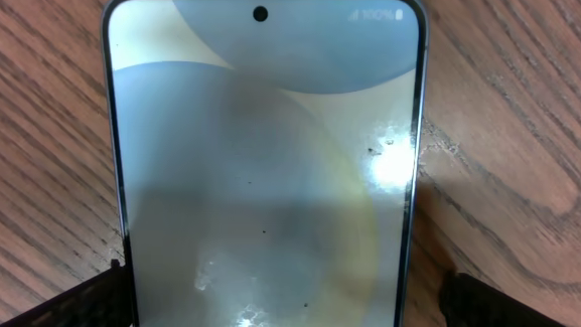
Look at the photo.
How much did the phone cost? Can't tell from the photo
Measure how far the surface at (151, 56) and the phone at (262, 161) are from each other. 3.7 centimetres
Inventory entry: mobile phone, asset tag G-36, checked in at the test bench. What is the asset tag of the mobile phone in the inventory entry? G-36
I want to know how far the surface at (576, 250) is from the surface at (472, 171). 4.1 centimetres
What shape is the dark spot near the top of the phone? Round
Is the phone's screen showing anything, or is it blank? The screen is showing a pattern of large curved areas.
